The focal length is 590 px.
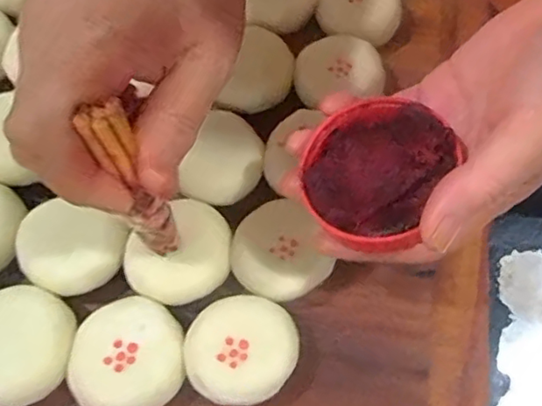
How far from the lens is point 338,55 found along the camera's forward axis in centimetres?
32.7

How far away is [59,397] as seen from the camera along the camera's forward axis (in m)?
0.29

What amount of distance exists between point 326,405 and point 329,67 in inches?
6.90

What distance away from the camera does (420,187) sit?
0.24 meters

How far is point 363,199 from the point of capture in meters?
0.24

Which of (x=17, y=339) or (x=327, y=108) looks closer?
(x=327, y=108)

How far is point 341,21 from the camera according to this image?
337mm

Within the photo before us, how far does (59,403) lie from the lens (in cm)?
29.1

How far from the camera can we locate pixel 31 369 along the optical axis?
286 mm

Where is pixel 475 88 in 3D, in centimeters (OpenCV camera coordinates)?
(9.0, -5.0, 24.8)

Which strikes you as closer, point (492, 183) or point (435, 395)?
point (492, 183)

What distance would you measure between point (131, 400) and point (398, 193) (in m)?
0.14

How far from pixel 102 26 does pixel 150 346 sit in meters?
0.14

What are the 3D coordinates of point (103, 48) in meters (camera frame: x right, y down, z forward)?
(-0.053, -0.051, 0.204)

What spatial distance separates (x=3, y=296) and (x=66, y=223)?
42mm

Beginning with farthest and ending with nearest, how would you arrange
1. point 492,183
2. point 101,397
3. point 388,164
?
point 101,397 > point 388,164 > point 492,183

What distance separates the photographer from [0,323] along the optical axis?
0.29m

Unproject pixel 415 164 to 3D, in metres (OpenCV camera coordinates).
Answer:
(0.059, -0.016, 0.236)

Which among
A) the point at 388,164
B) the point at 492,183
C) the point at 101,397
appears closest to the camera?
the point at 492,183

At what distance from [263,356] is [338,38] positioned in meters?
0.18

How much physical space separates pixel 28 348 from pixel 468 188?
205 mm

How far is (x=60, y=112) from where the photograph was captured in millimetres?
198
